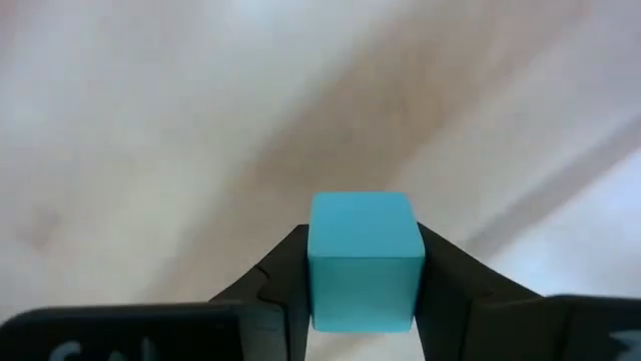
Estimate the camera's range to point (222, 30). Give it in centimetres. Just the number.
10.7
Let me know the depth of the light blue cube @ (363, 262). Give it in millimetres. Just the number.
80
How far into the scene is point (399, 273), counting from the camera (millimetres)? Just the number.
81
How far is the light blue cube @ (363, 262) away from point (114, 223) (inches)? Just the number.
4.4
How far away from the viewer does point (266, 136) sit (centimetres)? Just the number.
12.0
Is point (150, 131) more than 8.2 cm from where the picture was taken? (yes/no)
yes
